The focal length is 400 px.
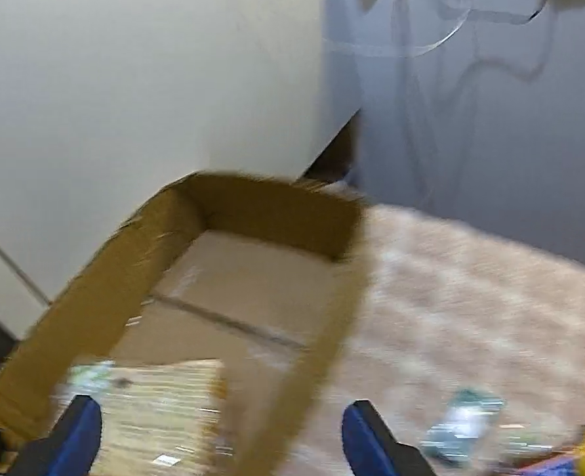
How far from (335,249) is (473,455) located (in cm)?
17.0

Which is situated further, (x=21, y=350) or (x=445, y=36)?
(x=445, y=36)

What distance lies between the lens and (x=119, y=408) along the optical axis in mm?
197

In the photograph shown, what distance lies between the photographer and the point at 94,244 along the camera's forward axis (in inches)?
13.26

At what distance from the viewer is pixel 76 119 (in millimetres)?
293

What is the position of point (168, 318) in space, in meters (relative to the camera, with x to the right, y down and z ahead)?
(-0.093, 0.060, 0.291)

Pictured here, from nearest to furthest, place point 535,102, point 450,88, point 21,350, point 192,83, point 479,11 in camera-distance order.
point 21,350 → point 192,83 → point 479,11 → point 535,102 → point 450,88

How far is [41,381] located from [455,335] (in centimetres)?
28.3

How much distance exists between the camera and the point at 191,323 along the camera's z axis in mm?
283

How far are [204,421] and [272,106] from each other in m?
0.427

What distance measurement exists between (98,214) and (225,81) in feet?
0.692

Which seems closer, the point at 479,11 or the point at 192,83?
the point at 192,83

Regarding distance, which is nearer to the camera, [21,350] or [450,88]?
[21,350]

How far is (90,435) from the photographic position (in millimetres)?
89

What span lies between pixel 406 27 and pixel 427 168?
0.912 feet

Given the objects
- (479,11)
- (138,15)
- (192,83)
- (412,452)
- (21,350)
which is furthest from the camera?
(479,11)

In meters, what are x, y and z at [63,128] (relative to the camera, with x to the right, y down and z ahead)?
(-0.181, -0.097, 0.285)

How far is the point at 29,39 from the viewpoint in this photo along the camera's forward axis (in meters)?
0.237

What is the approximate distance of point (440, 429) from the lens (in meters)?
0.198

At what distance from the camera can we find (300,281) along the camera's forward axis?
29.3 centimetres

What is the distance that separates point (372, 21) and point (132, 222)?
543 mm

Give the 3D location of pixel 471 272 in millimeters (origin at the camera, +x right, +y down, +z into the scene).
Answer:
(133, 20, 276)

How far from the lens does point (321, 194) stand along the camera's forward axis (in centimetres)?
27.1
